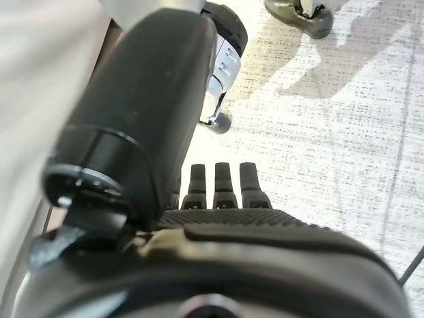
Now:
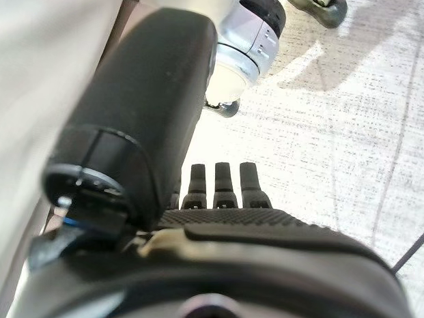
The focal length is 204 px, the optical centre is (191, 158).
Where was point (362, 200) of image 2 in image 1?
[365, 211]
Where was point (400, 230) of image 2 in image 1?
[410, 240]
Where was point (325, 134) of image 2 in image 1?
[320, 145]
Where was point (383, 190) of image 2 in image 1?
[387, 199]
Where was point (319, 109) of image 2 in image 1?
[311, 120]
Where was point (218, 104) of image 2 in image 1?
[209, 121]
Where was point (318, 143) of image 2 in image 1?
[314, 154]
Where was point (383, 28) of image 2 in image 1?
[369, 37]
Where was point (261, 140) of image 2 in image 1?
[255, 154]
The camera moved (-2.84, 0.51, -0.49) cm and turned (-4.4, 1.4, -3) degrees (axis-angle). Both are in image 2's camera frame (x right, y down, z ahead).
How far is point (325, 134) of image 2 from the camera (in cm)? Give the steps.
Match in image 1: (320, 145)
Lens distortion: small
Corrected for the turn = (320, 145) rotated by (4.4, -1.4, 3) degrees = (315, 136)
Shift in x = 315 - 325 = -10 px
Pixels from centre = 315 - 191 = 124 px
Depth = (focal length * move right - pixels from centre * move ahead) / shift = (204 * (-2.84) - 124 * (-0.49)) / (-10) = (-579.36 - (-60.76)) / (-10) = -518.6 / (-10) = 51.9 cm
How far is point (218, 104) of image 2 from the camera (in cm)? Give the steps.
Match in image 1: (209, 121)
Lens distortion: small
Corrected for the turn = (209, 121) rotated by (4.4, -1.4, 3) degrees = (207, 106)
Shift in x = 207 - 218 = -11 px
Pixels from centre = 207 - 191 = 16 px
Depth = (focal length * move right - pixels from centre * move ahead) / shift = (204 * (-2.84) - 16 * (-0.49)) / (-11) = (-579.36 - (-7.84)) / (-11) = -571.52 / (-11) = 52.0 cm
